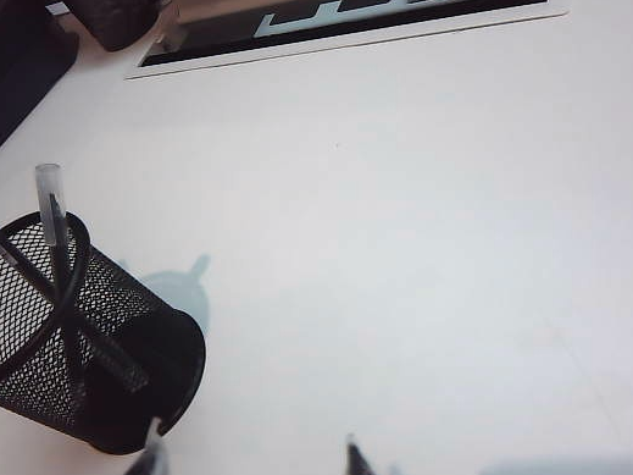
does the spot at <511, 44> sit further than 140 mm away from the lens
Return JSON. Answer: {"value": true}
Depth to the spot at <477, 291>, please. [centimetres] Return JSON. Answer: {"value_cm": 25.7}
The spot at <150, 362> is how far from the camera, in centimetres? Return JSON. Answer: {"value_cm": 27.3}
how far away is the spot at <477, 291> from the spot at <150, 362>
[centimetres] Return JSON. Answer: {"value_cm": 16.1}
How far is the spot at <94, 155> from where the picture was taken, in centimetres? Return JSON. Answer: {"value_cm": 47.7}
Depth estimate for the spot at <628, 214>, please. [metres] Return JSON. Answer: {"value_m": 0.249}
